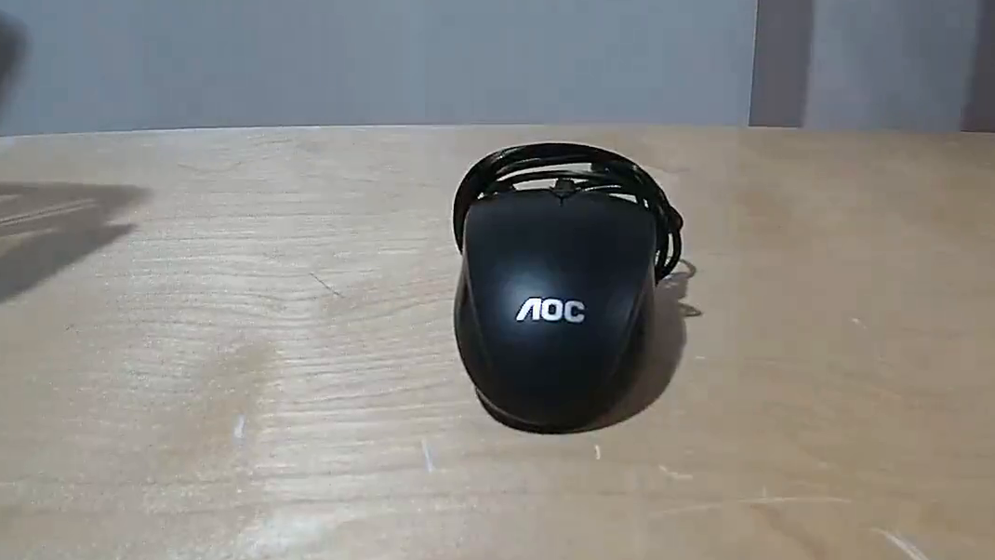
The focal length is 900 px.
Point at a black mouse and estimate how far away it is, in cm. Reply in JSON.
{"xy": [571, 236], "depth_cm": 25.0}
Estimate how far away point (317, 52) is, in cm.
143.6
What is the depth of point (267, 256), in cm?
35.4
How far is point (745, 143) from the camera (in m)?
0.552
